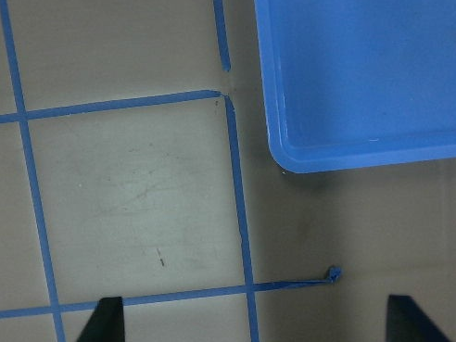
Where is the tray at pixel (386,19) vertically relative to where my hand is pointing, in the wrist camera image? 16.5 cm up.
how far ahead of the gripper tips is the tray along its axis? 34.0 cm.
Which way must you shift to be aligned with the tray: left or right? Right.
